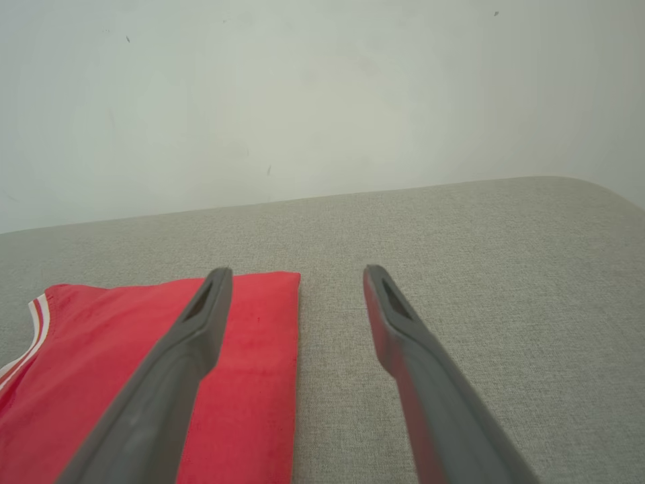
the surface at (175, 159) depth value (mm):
634
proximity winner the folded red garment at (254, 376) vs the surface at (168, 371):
surface at (168, 371)
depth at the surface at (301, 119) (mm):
592
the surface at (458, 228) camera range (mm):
351
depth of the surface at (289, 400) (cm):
18.7
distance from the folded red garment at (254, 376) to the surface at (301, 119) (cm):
49.6
